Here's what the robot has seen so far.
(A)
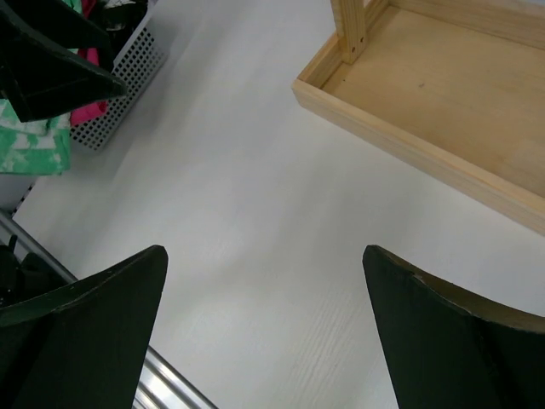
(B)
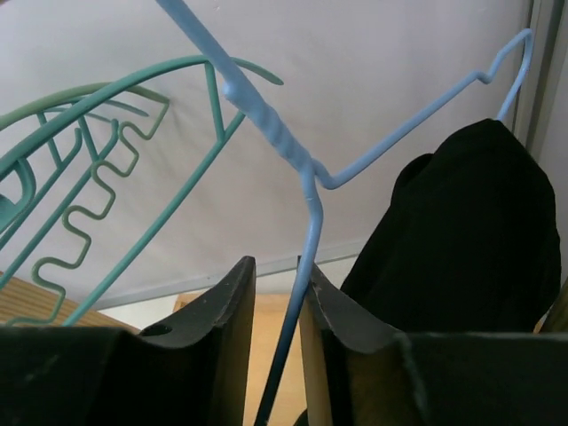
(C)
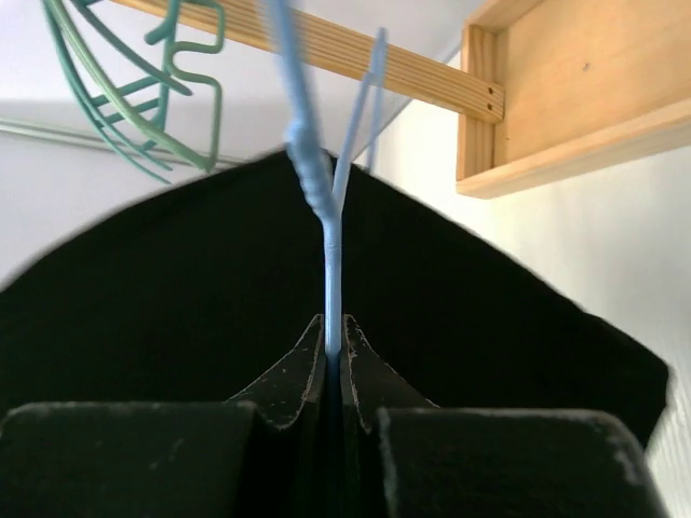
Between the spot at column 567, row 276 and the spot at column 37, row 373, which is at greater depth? spot at column 567, row 276
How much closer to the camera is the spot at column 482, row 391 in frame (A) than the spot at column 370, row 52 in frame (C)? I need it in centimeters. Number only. 39.4
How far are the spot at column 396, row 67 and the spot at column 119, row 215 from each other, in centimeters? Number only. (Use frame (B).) 45.4
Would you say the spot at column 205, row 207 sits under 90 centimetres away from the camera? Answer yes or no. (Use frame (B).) yes
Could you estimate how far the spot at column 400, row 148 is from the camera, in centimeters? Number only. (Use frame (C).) 78.9
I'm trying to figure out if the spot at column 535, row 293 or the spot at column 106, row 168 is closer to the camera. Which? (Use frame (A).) spot at column 535, row 293
